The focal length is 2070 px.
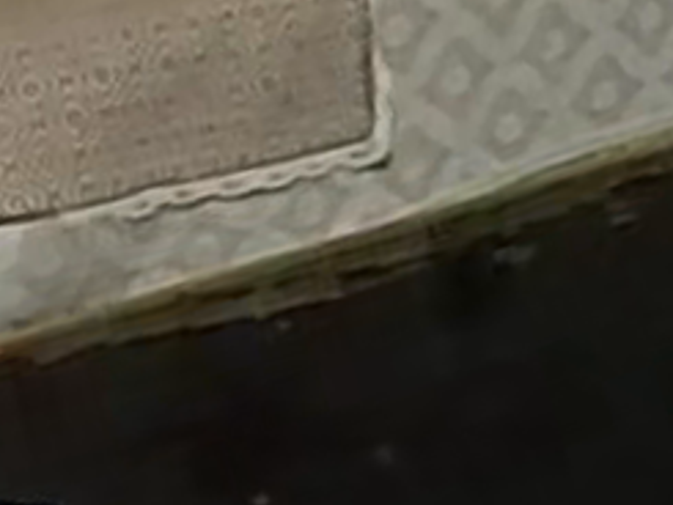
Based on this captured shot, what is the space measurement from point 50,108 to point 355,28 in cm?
22.4

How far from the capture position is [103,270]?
4.561ft

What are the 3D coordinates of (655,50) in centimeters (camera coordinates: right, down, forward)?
(24.1, -15.3, 155.5)

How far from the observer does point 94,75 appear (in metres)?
1.356

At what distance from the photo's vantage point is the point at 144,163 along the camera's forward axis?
1.389m

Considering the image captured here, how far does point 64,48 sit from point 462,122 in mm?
302

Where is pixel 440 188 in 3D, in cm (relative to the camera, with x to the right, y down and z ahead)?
(7.6, -4.7, 149.8)

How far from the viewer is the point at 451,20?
4.838ft

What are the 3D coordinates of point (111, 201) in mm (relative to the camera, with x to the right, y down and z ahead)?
(-148, -33, 1381)

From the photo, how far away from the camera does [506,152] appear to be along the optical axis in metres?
1.512

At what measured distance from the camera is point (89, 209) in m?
1.373

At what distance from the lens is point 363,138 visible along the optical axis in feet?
4.784

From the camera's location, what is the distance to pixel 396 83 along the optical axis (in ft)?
4.789

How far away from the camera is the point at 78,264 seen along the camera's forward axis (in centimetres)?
137.8
